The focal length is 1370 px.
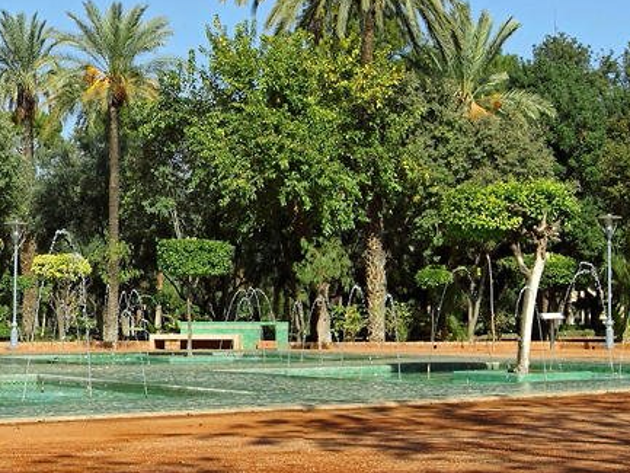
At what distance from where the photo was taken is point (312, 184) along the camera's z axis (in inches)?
1504

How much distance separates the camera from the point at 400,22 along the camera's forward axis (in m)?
41.5

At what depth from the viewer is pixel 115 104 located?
133 ft

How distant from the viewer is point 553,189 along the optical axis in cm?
2424

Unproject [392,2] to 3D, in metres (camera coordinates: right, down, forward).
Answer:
(2.19, -6.74, 39.97)

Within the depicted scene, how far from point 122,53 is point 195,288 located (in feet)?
28.5

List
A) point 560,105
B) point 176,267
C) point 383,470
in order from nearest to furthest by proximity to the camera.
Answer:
point 383,470 → point 176,267 → point 560,105

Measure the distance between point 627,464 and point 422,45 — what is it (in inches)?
1296

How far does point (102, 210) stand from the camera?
47.3 meters

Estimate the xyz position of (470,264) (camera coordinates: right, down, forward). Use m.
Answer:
(4.80, 0.84, 44.23)

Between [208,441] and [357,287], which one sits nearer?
[208,441]

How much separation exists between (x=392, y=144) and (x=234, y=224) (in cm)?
544

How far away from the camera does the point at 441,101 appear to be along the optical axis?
147 feet

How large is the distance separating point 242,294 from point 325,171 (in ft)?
30.1

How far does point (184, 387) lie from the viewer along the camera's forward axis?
63.6ft

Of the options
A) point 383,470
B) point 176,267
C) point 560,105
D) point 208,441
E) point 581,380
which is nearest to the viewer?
point 383,470

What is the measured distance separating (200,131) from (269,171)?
2.47 metres

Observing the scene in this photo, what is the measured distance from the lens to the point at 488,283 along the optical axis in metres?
43.7

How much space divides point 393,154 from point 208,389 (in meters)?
21.5

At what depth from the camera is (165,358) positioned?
104ft

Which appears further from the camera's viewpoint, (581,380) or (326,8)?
(326,8)

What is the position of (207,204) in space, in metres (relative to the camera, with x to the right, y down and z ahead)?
(-3.41, -1.01, 43.65)

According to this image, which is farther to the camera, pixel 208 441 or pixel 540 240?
pixel 540 240
